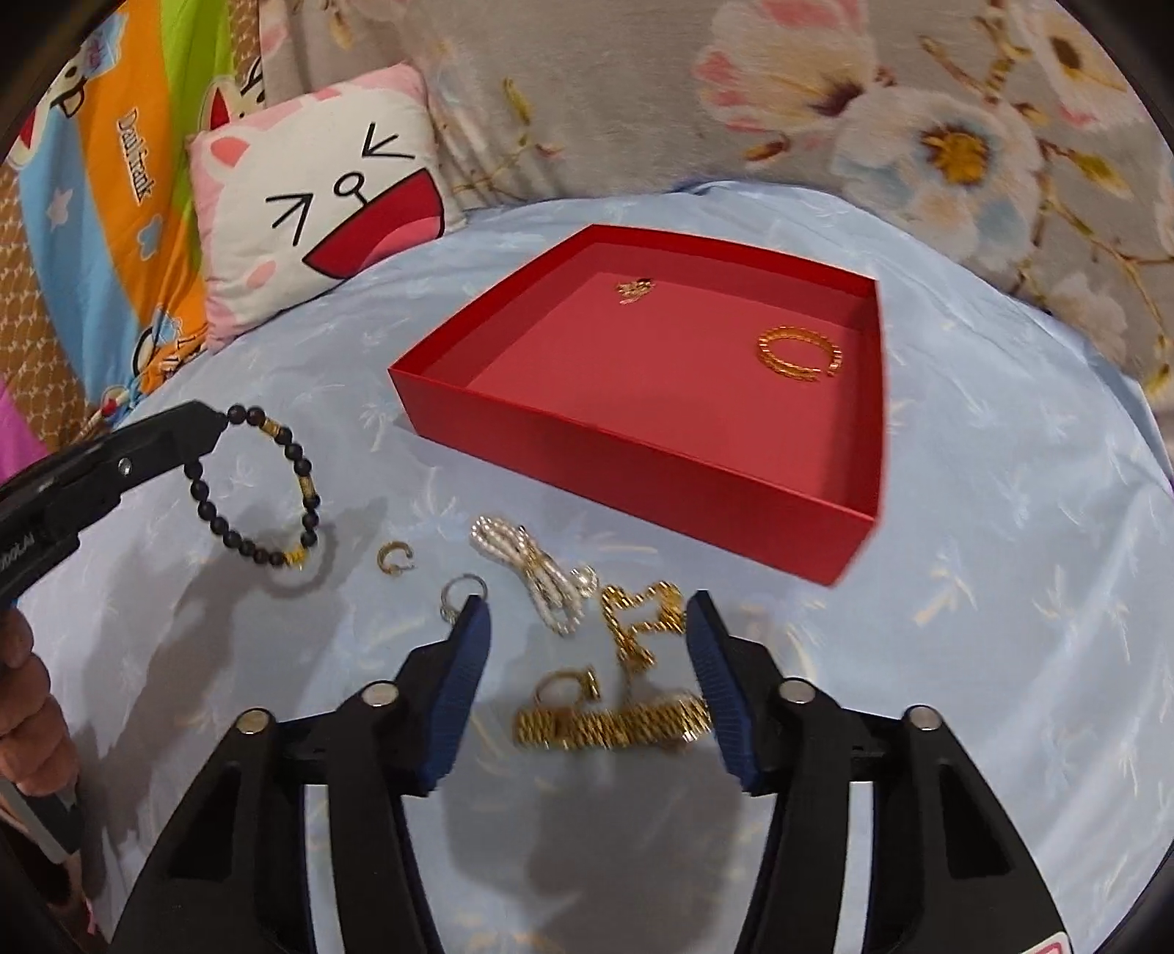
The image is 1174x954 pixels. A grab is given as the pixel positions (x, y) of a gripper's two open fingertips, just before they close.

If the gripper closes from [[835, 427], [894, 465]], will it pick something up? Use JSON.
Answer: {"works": true}

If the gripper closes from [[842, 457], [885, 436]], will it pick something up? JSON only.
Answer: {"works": false, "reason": "slips"}

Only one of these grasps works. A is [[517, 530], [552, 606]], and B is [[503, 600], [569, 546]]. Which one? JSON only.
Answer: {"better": "B", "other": "too_narrow"}

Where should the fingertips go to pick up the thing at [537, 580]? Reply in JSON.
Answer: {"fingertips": [[497, 599], [568, 535]]}

